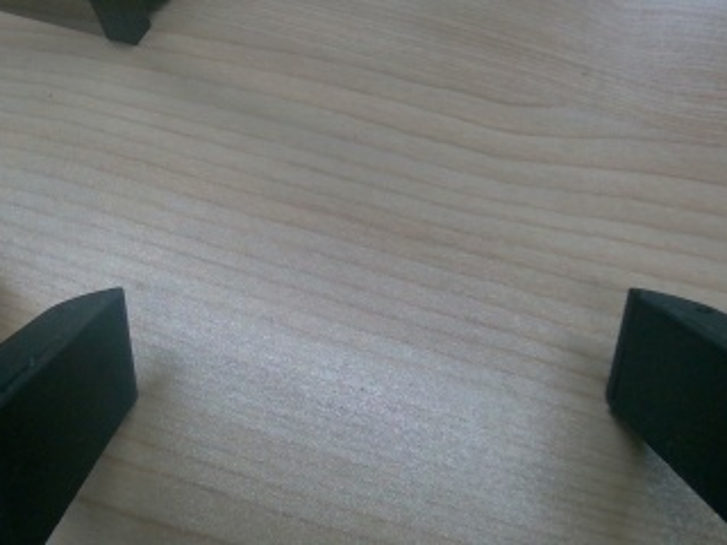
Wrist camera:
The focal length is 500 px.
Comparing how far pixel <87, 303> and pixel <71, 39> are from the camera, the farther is pixel <71, 39>.
